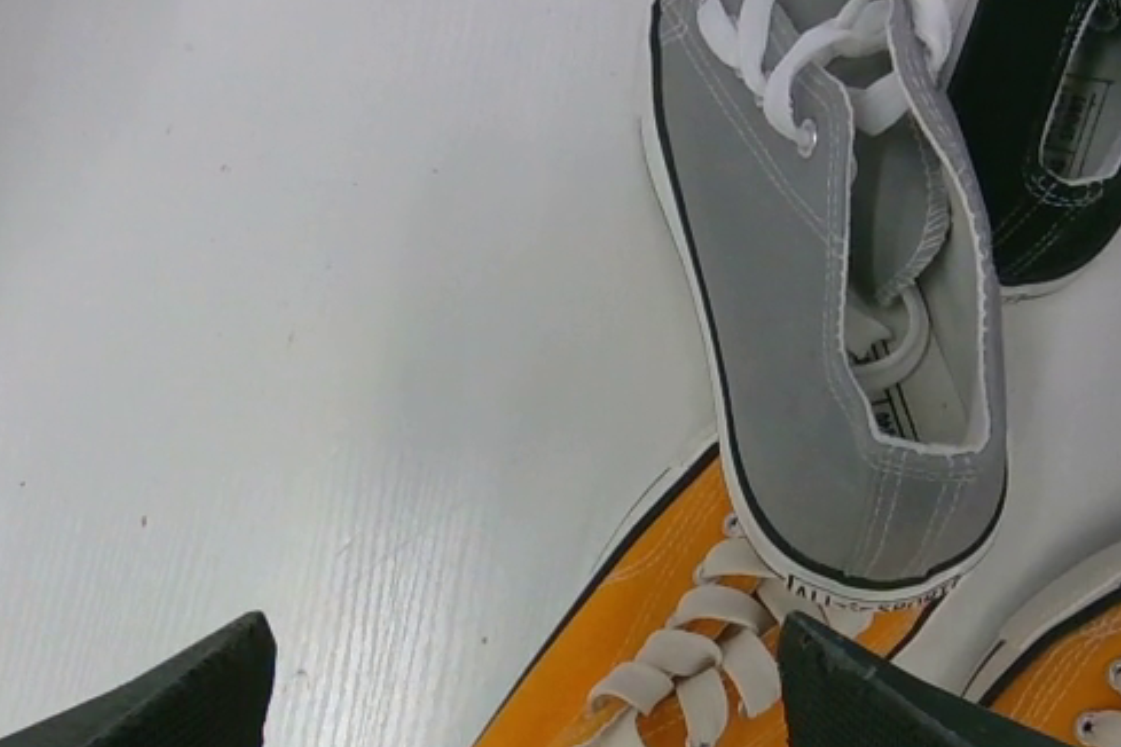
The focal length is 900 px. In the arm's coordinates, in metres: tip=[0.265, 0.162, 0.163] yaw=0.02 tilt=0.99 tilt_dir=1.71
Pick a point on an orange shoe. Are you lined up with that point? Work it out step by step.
Orange shoe: pixel (640, 722)
Where the gripper would land, going straight down: (595, 625)
Offset right in the image ≈ 0.015 m
Offset up in the image ≈ -0.024 m
Image right, in the arm's axes = (cos(yaw), sin(yaw)) = (cos(0.02), sin(0.02)) = (1.000, 0.020)
Image up, in the arm's axes = (-sin(yaw), cos(yaw)) = (-0.020, 1.000)
Move = offset right · image right + offset up · image up = 0.015 · (1.000, 0.020) + (-0.024) · (-0.020, 1.000) = (0.015, -0.024) m
Target = tip + move = (0.265, 0.162) + (0.015, -0.024) = (0.280, 0.138) m
Length of the move = √(0.015² + (-0.024)²) = 0.028 m
Lined up (within 0.02 m)? 0.028 ≥ 0.02, so no
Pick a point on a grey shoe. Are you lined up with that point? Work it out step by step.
Grey shoe: pixel (819, 198)
Where the gripper would land, going straight down: (595, 625)
Offset right in the image ≈ 0.061 m
Offset up in the image ≈ 0.103 m
Image right, in the arm's axes = (cos(yaw), sin(yaw)) = (cos(0.02), sin(0.02)) = (1.000, 0.020)
Image up, in the arm's axes = (-sin(yaw), cos(yaw)) = (-0.020, 1.000)
Move = offset right · image right + offset up · image up = 0.061 · (1.000, 0.020) + 0.103 · (-0.020, 1.000) = (0.059, 0.104) m
Target = tip + move = (0.265, 0.162) + (0.059, 0.104) = (0.324, 0.266) m
Length of the move = √(0.059² + 0.104²) = 0.120 m
Lined up (within 0.02 m)? 0.120 ≥ 0.02, so no
